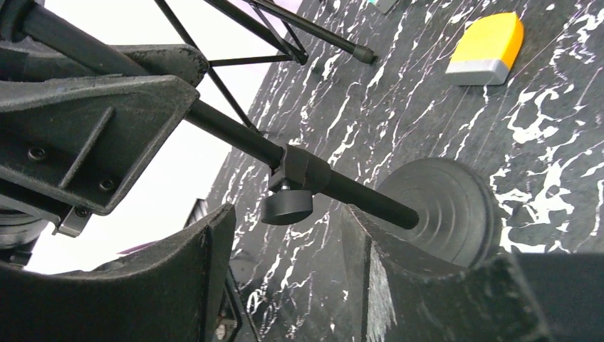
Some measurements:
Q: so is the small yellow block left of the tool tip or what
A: No
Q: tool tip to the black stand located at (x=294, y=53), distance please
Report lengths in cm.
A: 41.5 cm
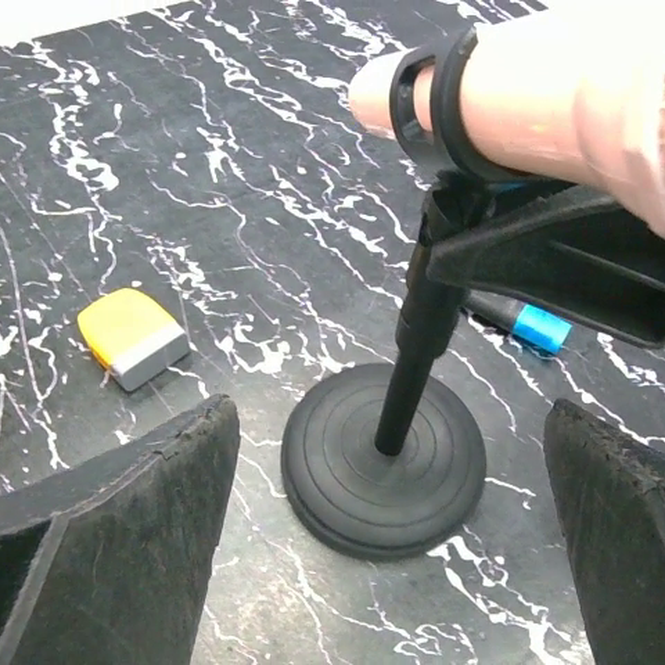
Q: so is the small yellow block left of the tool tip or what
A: Yes
